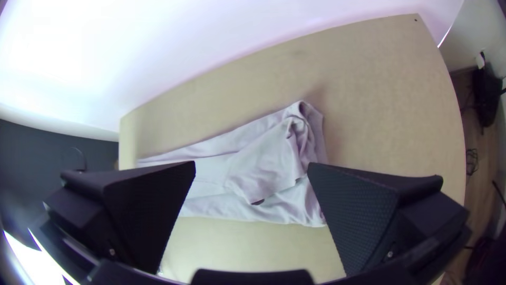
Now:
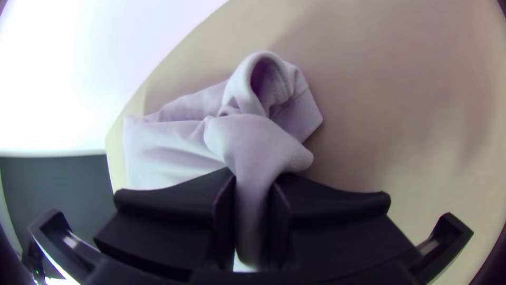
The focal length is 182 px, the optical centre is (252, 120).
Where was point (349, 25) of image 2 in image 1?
[310, 68]
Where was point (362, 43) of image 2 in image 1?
[312, 74]
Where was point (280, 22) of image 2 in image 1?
[288, 64]
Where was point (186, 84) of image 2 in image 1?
[243, 80]
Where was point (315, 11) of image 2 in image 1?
[300, 62]
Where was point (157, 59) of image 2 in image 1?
[219, 64]
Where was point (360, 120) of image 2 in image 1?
[309, 95]
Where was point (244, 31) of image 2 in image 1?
[274, 64]
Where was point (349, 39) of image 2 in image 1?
[309, 73]
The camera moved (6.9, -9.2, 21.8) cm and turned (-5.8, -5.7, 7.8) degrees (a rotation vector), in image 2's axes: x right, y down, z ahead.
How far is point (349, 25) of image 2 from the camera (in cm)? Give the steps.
In image 1: (310, 68)
Lens distortion: too large to triangulate
Estimated depth ≈ 8.2 cm
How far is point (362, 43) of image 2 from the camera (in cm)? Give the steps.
In image 1: (312, 74)
Lens distortion: too large to triangulate
Estimated depth ≈ 7.9 cm
